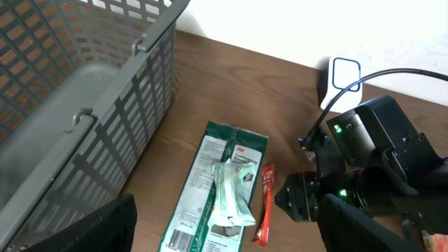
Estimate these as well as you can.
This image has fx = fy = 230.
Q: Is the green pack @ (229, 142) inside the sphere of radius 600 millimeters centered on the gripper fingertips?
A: Yes
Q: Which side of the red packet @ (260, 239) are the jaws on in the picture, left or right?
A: Left
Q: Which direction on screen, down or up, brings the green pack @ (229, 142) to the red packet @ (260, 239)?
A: Down
